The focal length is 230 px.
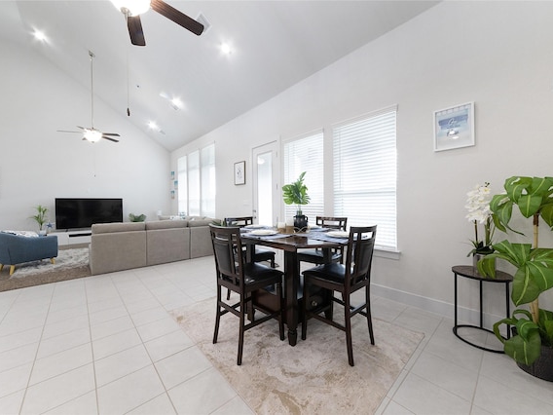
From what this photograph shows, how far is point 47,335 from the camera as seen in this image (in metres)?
2.08

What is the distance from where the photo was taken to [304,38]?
310 centimetres

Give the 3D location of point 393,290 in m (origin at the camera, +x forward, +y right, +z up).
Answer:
(2.76, 1.42, -1.01)

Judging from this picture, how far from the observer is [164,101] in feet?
18.6

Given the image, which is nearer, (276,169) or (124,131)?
(276,169)

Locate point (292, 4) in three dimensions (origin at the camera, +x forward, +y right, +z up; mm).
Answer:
(2727, 193, 2439)

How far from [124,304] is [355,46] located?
4381mm

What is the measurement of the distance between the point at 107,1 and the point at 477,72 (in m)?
5.38

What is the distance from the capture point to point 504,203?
1.58 m

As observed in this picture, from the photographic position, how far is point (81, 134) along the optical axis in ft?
22.2

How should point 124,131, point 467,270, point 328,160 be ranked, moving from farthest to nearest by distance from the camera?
point 124,131 > point 328,160 > point 467,270

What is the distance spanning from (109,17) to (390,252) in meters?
5.99

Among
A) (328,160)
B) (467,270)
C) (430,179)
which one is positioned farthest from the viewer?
(328,160)

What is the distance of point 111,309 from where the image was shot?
8.55ft

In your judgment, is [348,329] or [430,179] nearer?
[348,329]

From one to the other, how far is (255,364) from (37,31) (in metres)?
8.32

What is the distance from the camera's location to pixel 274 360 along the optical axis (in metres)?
1.73

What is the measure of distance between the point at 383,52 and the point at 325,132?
1155 millimetres

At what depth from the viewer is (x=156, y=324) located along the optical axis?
2267 mm

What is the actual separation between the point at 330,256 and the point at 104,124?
27.2 feet

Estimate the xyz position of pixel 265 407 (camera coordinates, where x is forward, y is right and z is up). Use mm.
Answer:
(1326, -65, -1170)

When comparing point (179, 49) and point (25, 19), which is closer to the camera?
point (179, 49)

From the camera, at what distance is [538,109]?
6.13 ft
